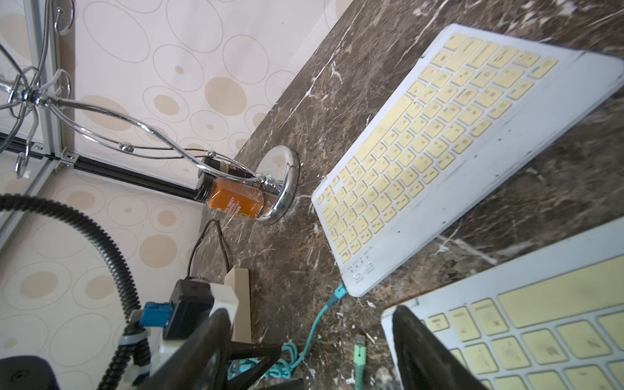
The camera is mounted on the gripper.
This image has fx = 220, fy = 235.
d_depth(pixel <137, 276>, pixel <300, 366>)	40 centimetres
farther from lens, pixel <356, 308> or pixel <92, 42>	pixel <92, 42>
range to pixel <276, 150>	42 centimetres
pixel <202, 28> minus pixel <437, 78> depth	23 centimetres
est. distance pixel <356, 308> to pixel <202, 28>	56 centimetres
